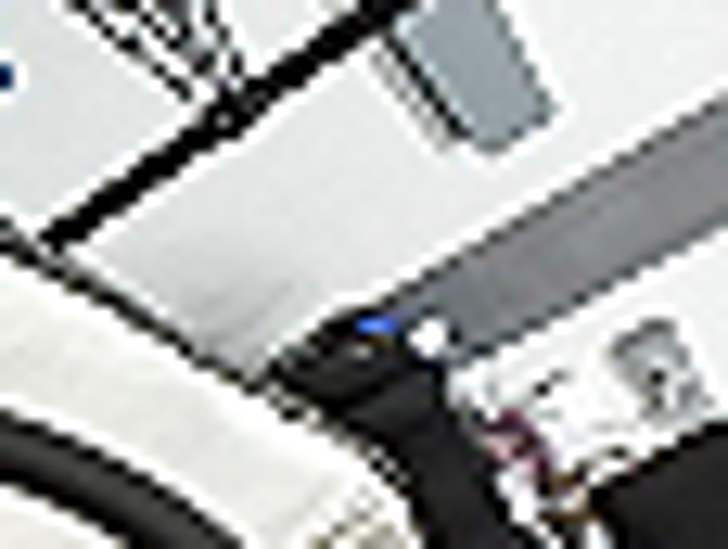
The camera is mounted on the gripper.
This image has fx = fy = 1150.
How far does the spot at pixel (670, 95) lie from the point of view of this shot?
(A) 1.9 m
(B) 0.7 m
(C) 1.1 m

(A)

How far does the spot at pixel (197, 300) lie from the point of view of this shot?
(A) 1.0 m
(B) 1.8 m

(B)

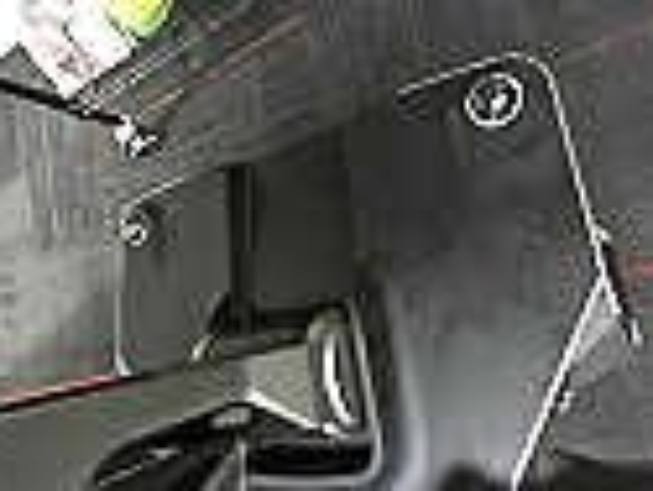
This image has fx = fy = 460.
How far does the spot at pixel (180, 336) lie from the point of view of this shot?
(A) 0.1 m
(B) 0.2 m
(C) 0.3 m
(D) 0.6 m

(D)

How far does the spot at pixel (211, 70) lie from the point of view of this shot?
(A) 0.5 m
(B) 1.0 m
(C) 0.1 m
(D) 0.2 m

(B)

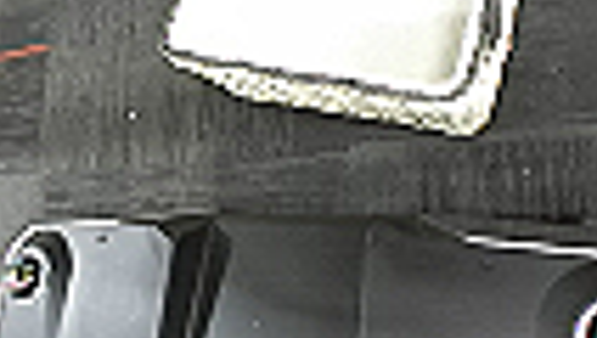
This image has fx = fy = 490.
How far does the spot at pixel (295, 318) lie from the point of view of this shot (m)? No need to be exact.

0.4 m

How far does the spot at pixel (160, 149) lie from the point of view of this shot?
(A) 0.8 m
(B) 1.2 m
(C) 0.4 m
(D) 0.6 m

(A)

